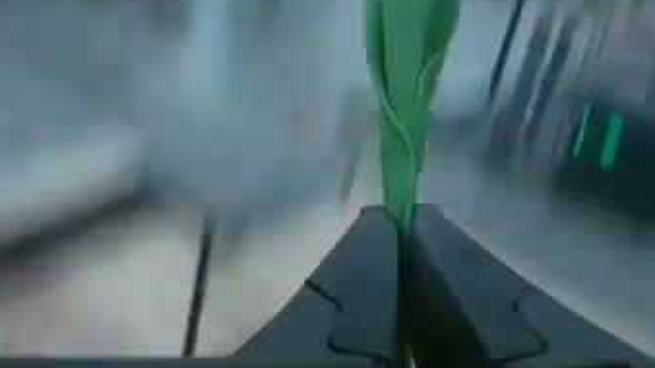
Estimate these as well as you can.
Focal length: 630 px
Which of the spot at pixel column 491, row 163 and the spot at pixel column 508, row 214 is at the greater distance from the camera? the spot at pixel column 491, row 163
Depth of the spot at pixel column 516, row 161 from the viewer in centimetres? ~332 cm
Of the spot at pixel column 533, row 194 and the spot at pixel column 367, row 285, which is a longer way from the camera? the spot at pixel column 533, row 194
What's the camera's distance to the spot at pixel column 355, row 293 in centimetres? ~7 cm
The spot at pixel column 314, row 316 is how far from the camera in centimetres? ~7 cm
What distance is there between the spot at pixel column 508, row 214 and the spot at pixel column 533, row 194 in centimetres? ~30 cm
